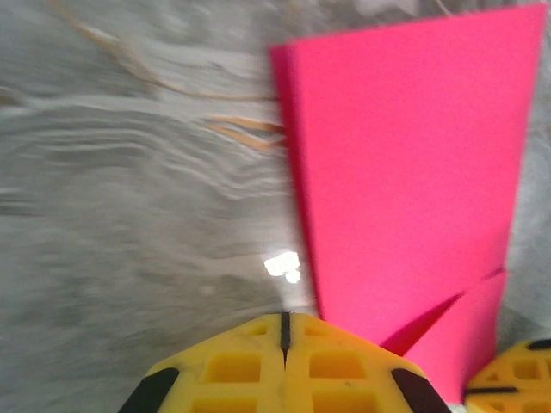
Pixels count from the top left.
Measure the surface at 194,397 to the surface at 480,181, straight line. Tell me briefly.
~4.4 inches

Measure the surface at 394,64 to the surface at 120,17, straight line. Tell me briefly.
~2.5 inches

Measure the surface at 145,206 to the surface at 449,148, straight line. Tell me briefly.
~3.5 inches

